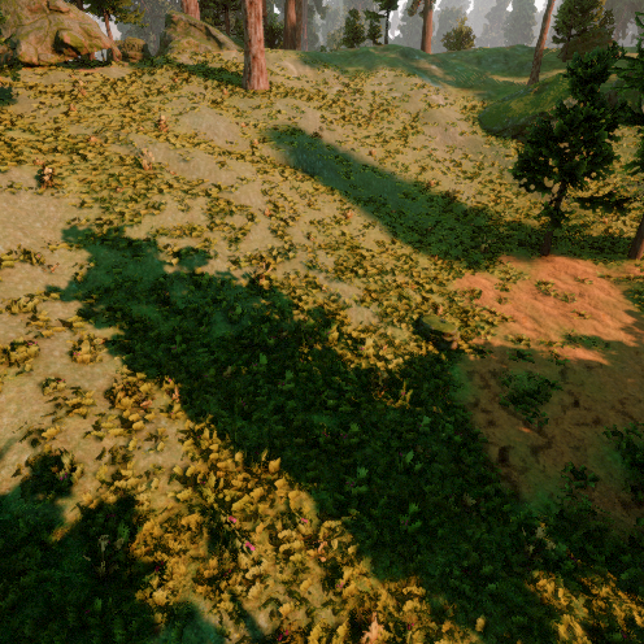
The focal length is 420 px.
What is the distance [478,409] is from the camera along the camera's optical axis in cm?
1296

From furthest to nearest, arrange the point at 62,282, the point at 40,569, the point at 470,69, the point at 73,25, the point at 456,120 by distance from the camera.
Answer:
1. the point at 470,69
2. the point at 456,120
3. the point at 73,25
4. the point at 62,282
5. the point at 40,569

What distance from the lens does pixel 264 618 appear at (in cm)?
706

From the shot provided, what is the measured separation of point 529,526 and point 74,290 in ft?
43.2

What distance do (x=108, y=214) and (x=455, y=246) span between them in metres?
15.6

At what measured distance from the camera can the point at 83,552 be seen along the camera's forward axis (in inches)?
275

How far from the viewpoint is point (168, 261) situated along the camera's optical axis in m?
13.5

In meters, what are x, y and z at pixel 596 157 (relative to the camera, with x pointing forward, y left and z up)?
(18.15, -12.03, 7.27)

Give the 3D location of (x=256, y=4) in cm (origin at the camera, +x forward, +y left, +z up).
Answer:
(2337, 396, 1905)

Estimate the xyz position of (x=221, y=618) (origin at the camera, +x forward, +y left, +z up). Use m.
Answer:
(6.78, 1.58, -4.57)

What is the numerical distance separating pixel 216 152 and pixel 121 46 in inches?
1176

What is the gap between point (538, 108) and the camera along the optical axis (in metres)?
26.5

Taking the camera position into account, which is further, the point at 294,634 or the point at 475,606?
the point at 475,606

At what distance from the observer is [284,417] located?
35.2 ft

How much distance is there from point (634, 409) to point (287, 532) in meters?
10.8

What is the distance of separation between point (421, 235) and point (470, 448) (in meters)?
12.6

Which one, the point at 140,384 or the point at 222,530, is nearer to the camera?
the point at 222,530

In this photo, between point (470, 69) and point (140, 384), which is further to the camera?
point (470, 69)

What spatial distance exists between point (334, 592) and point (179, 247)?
10999 millimetres

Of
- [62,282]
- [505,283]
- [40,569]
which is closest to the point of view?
[40,569]

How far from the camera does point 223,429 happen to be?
10.1 m

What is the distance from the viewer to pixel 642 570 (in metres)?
9.31

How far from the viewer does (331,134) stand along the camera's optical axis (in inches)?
980
